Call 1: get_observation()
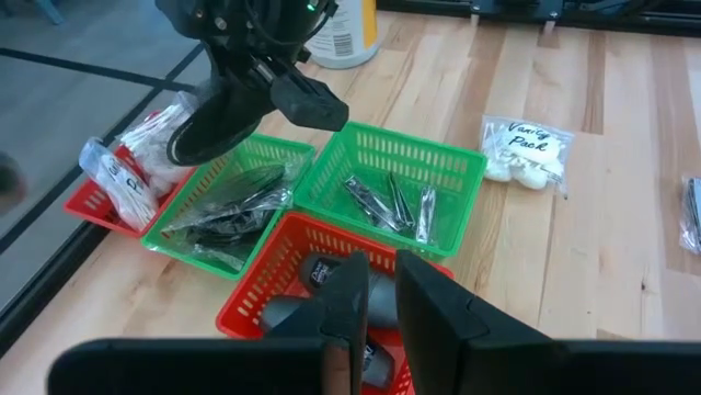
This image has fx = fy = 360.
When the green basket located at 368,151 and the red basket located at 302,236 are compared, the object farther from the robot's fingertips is the green basket.
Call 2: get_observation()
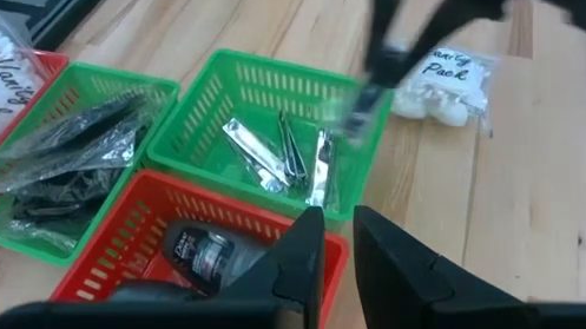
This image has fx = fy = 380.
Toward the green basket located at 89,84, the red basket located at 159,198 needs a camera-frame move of 86 millimetres left, 93 millimetres up and 61 millimetres forward.
